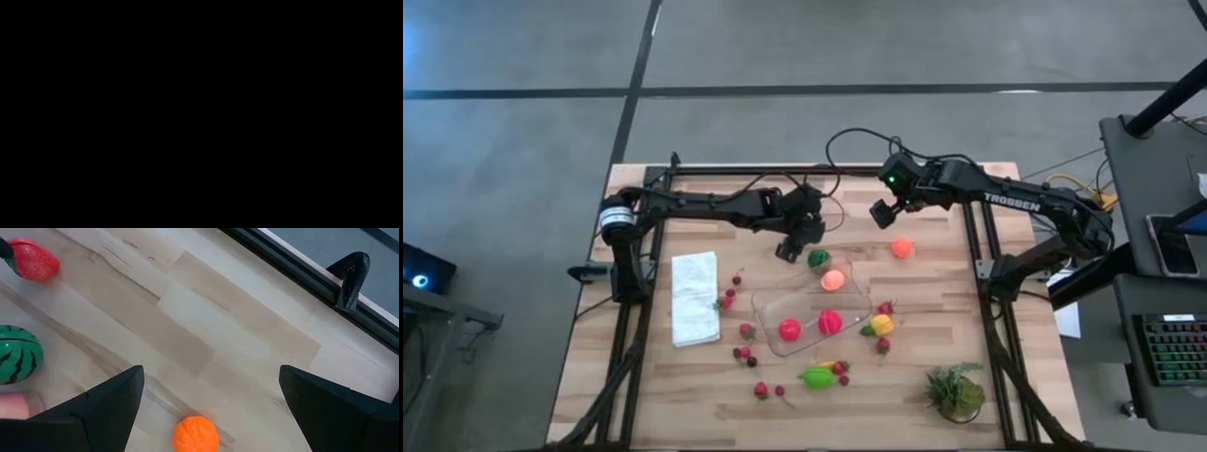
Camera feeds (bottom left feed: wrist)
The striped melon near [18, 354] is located 22 centimetres from the end effector's fingertips.
